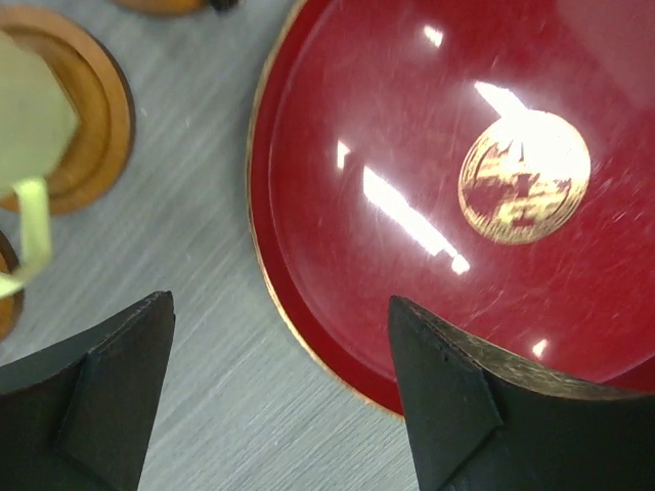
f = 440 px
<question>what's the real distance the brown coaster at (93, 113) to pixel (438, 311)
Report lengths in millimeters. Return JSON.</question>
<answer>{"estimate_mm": 226}</answer>
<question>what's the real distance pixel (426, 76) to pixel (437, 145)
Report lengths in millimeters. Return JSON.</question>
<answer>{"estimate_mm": 37}</answer>
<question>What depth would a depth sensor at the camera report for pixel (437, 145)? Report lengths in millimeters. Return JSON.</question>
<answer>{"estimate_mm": 248}</answer>
